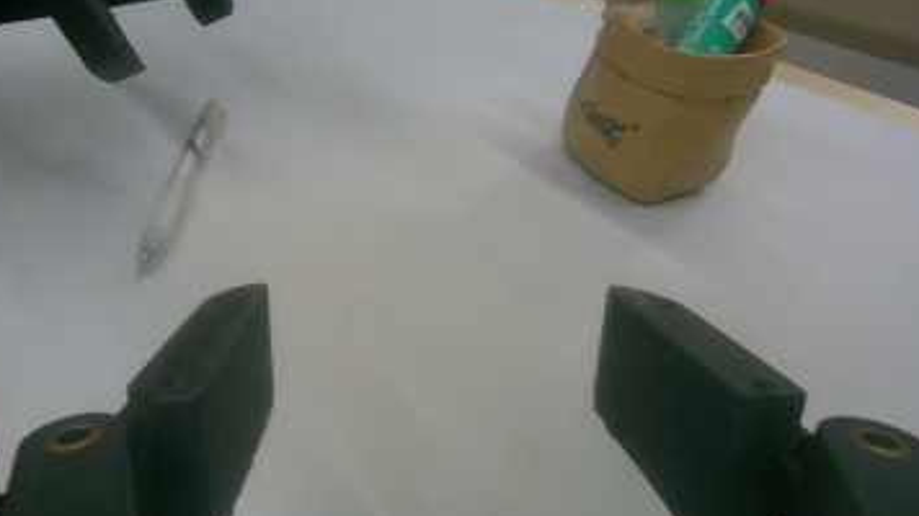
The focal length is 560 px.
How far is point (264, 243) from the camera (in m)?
0.254
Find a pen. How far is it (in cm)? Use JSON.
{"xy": [181, 187], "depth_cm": 27.4}
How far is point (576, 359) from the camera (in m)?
0.211
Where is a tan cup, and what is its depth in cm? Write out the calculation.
Position in the image: (667, 117)
Edges: (590, 57), (738, 131)
Size in the image = √((738 - 590)² + (131 - 57)²) = 165 px
Real size ≈ 7.6 cm
Distance from the camera = focal length × real size / size in the image = 560 × 7.6 / 165 = 25.8 cm
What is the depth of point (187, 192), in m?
0.274
